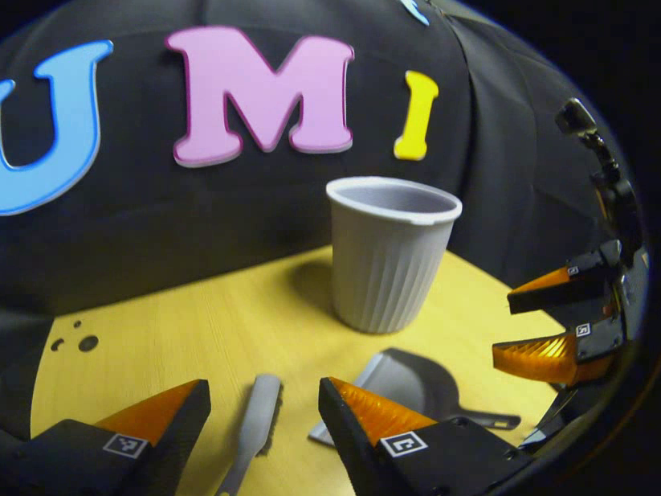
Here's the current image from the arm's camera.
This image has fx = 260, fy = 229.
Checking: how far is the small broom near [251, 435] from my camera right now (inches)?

8.1 in.

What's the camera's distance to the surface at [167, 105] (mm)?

216 mm.

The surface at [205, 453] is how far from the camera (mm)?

182 mm.

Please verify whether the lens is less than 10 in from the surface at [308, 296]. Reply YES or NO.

NO.

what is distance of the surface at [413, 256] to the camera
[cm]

32.4 cm.

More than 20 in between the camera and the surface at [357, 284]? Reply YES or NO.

NO.

